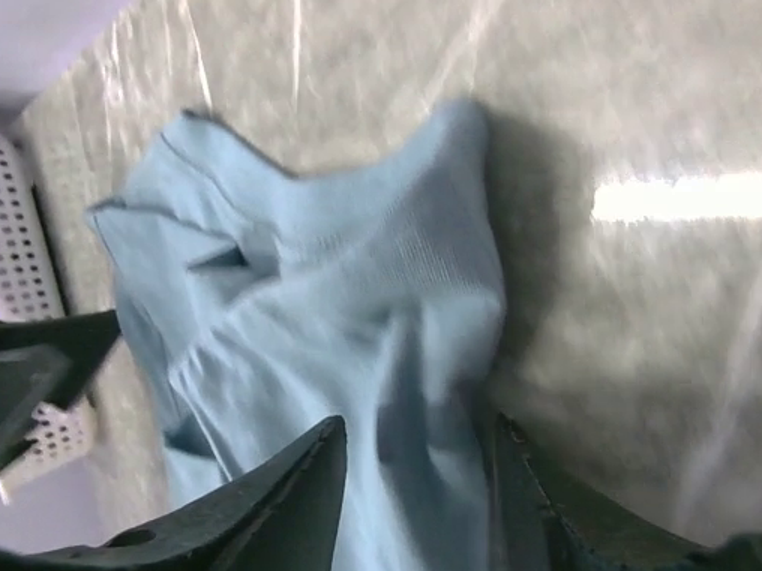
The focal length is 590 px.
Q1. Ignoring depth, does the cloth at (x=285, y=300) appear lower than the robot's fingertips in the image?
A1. no

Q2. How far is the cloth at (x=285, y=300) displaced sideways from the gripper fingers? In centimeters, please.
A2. left 4.6

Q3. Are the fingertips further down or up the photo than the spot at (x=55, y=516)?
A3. up

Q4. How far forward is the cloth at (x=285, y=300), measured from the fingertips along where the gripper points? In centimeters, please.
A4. 5.6

